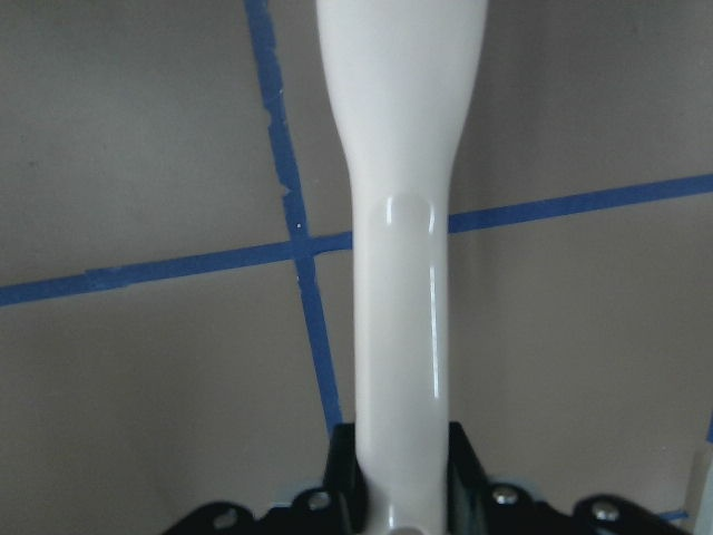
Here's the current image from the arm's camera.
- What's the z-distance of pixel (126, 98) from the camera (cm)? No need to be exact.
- 21 centimetres
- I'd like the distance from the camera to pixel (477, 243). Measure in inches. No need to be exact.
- 10 inches
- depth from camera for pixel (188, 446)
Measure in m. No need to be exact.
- 0.29 metres
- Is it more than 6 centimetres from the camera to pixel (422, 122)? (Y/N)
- Y
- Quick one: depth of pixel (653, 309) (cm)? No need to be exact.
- 29 centimetres
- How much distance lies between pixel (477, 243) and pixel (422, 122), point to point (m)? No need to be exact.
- 0.14 metres
